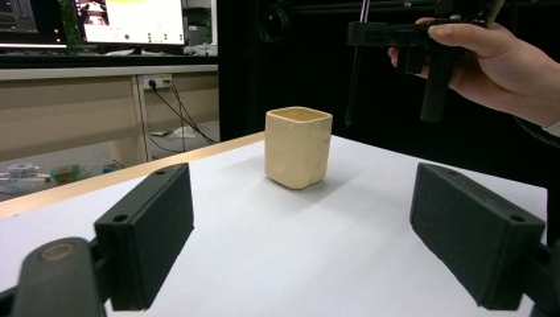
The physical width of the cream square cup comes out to 9.7 cm.
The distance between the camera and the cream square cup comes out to 40.7 cm.
